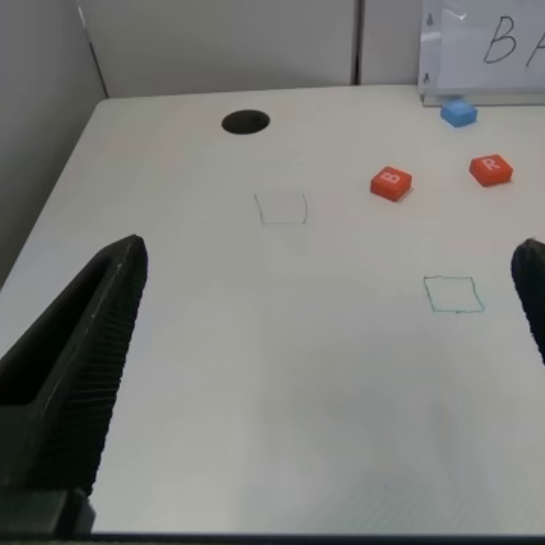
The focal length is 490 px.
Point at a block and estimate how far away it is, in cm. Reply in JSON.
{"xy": [489, 168], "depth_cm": 47.7}
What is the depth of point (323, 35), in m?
0.60
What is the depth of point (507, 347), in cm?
35.4
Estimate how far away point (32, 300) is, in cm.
40.6
